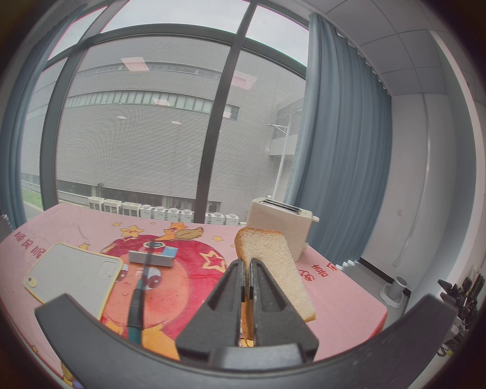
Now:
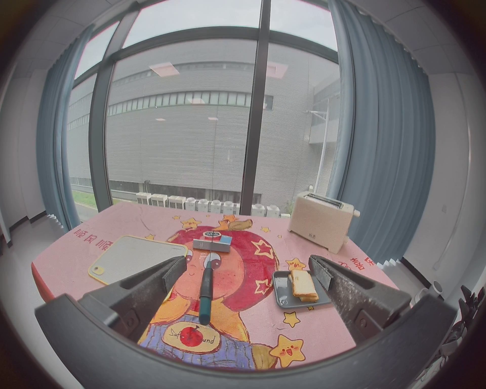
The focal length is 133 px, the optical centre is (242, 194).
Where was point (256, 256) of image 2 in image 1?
[204, 270]
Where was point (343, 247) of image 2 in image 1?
[303, 254]
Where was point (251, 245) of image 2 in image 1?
[200, 257]
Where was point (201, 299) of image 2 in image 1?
[129, 329]
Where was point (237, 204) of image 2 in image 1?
[194, 212]
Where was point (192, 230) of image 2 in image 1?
[131, 239]
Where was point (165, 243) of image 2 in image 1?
[98, 254]
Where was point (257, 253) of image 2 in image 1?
[205, 266]
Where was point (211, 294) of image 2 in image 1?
[141, 322]
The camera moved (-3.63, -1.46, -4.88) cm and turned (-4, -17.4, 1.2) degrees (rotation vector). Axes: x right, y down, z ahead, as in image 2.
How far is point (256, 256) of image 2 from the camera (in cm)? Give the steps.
Same point in image 1: (204, 270)
Lens distortion: too large to triangulate
Depth by eye ≈ 38.7 cm
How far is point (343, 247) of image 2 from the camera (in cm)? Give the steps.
Same point in image 1: (303, 254)
Lens distortion: too large to triangulate
Depth by eye ≈ 43.3 cm
